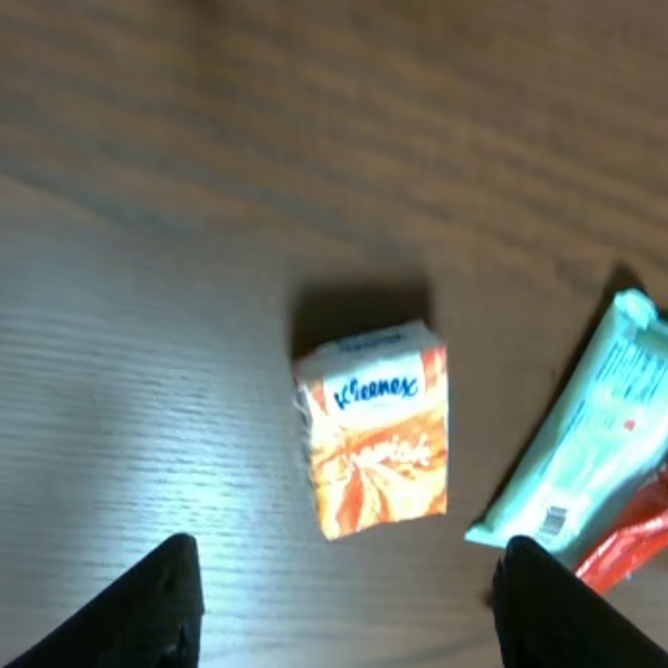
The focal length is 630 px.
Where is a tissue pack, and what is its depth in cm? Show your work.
Pixel: (376, 428)
Endpoints: (364, 333), (396, 520)
Span in pixels = sqrt((396 - 364)**2 + (520 - 333)**2) = 190 px
True span ~ 7.2 cm
Depth = focal length * true span / span in pixels = 630 * 7.2 / 190 = 23.9 cm
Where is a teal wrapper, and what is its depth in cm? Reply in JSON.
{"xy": [613, 441], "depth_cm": 26.1}
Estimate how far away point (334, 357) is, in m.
0.219
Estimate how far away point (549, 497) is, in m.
0.271
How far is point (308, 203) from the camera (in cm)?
21.8
